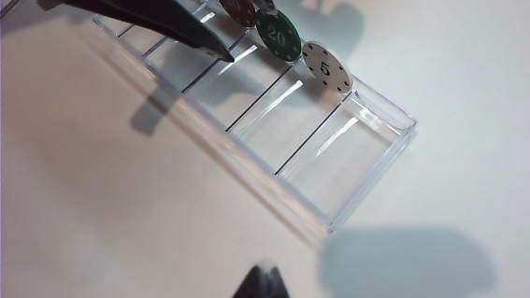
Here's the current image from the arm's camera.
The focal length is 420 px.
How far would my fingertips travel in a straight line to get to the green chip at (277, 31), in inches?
7.3
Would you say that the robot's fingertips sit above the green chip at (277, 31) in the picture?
no
